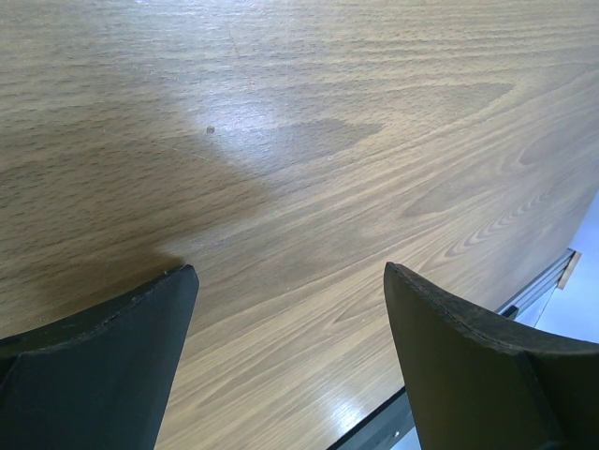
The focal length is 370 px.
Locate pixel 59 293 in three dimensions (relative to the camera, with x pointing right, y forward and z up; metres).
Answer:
(-0.081, 0.122, -0.021)

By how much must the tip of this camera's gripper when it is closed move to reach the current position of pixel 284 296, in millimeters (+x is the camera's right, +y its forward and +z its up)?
(-4, 49, -20)

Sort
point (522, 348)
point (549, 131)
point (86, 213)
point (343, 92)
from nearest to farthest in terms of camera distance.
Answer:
point (522, 348) < point (86, 213) < point (343, 92) < point (549, 131)

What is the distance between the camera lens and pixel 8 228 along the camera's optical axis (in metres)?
0.104

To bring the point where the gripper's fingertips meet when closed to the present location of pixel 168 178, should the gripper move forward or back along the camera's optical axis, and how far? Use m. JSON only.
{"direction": "back", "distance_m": 0.023}

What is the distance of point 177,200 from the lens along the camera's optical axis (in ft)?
0.437

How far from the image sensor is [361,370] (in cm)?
31.5

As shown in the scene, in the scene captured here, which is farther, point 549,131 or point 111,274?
point 549,131

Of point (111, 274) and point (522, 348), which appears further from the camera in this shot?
point (111, 274)

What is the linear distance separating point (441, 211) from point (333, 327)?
0.380ft

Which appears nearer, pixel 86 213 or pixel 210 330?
pixel 86 213

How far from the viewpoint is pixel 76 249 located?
11.9 cm

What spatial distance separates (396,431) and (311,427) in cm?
22.6

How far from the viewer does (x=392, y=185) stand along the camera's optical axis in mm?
214

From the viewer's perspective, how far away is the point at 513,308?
22.67 inches

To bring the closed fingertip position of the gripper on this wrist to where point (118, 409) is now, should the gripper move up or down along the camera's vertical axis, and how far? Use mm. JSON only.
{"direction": "down", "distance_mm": 28}

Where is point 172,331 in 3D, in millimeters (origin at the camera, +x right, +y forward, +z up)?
(-45, 127, -35)

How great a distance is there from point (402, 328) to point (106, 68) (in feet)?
0.398

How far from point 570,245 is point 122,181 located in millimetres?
805

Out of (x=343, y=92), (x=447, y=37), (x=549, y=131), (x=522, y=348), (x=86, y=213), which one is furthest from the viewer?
(x=549, y=131)

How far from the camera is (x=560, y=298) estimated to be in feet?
2.452

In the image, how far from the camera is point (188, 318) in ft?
0.480

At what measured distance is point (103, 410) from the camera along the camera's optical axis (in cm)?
8.3

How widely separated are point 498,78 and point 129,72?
0.735ft

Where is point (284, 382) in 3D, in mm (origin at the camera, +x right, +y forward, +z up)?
(-12, 242, -101)

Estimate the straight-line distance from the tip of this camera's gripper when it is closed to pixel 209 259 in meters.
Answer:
0.034
